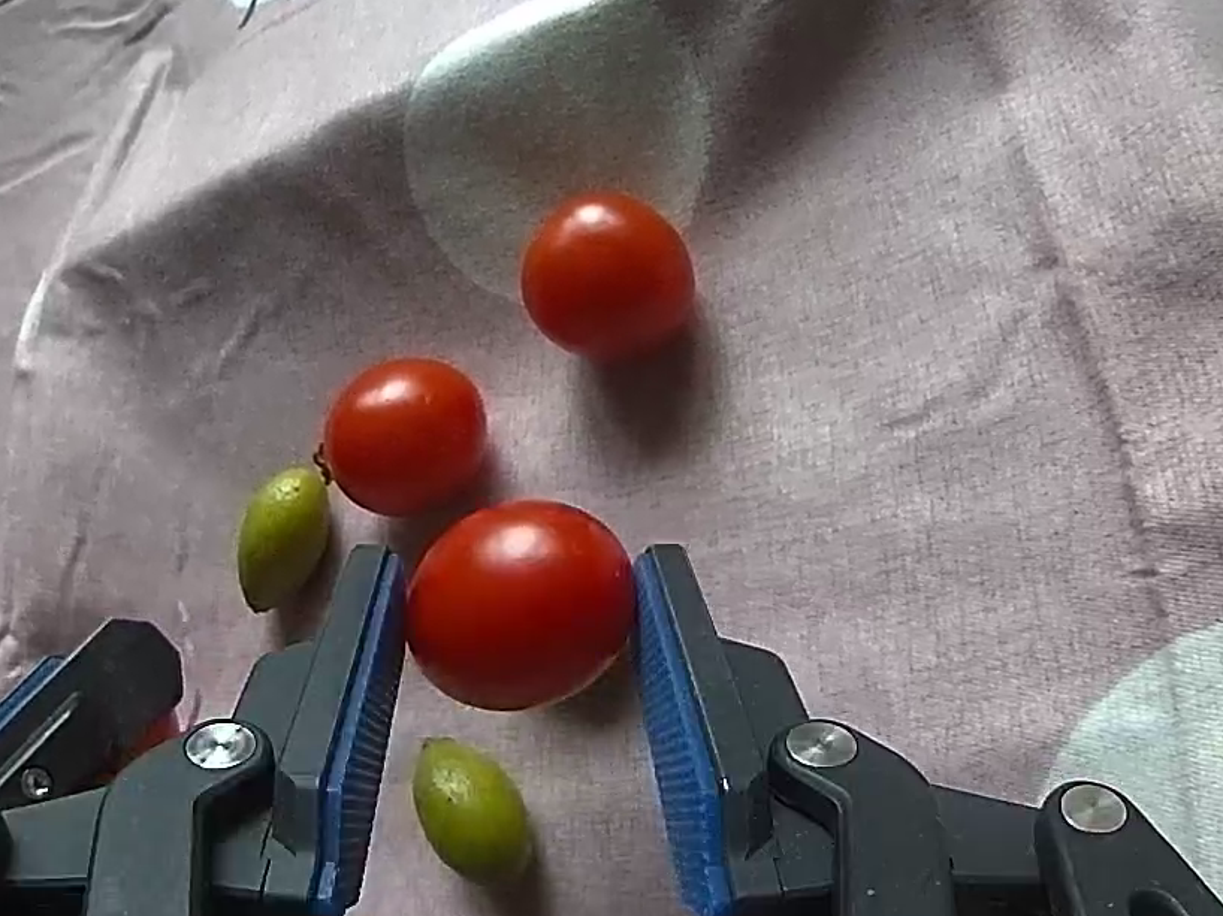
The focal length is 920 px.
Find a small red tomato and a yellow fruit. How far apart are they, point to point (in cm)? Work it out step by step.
Small red tomato: pixel (519, 604), depth ≈ 11.6 cm
Yellow fruit: pixel (468, 806), depth ≈ 14.0 cm
Offset across the image ≈ 4.5 cm
Depth offset = 14.0 − 11.6 = 2.4 cm
Total distance = √(offset across the image² + depth offset²) = √(4.5² + 2.4²) = 5.1 cm
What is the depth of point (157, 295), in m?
0.230
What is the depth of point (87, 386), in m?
0.232
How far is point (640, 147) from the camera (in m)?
0.182
